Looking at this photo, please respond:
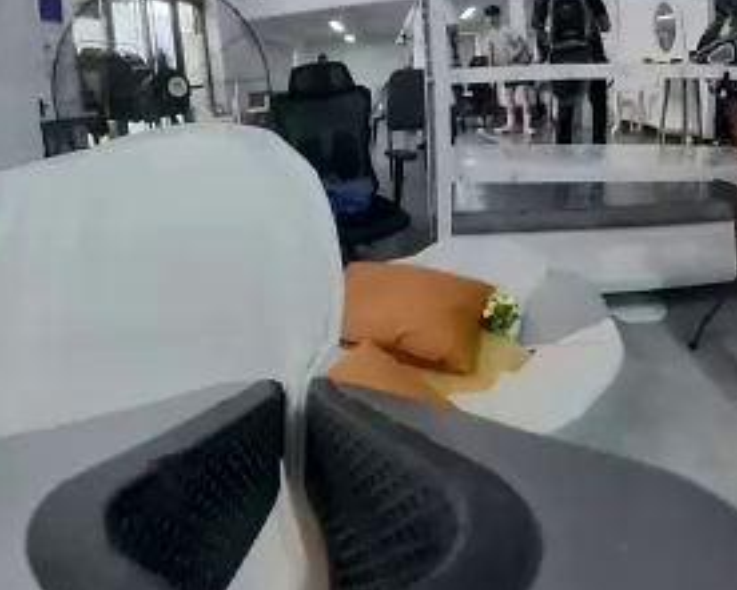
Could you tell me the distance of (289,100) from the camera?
6.454 feet

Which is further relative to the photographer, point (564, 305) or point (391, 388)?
point (564, 305)

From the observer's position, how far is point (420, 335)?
1.29m

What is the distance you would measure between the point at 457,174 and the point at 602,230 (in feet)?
4.04

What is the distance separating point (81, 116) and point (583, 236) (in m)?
4.40

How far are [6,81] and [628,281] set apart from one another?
4470 mm

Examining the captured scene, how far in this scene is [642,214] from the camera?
7.900 ft

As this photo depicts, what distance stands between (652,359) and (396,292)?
115.2 centimetres

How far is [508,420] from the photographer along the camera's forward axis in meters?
1.08

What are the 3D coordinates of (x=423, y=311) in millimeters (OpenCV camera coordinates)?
(174, 53, 1343)

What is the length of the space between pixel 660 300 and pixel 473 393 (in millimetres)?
1439

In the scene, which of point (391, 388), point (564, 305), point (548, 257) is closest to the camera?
point (391, 388)

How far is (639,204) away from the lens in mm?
2398

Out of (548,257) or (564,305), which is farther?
(548,257)

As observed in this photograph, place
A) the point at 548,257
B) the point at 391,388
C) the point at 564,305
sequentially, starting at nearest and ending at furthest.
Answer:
the point at 391,388 < the point at 564,305 < the point at 548,257

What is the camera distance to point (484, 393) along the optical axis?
1173 millimetres

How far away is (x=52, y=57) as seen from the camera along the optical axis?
2826 millimetres

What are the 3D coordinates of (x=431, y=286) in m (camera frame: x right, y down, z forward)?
(0.216, -0.024, 1.440)

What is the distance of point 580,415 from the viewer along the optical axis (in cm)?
104.7

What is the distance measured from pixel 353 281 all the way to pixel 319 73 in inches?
47.62

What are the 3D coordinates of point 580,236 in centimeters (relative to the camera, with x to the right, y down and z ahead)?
(123.4, -28.6, 229.2)

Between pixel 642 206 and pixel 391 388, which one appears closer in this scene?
pixel 391 388

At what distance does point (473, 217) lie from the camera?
235.7 centimetres
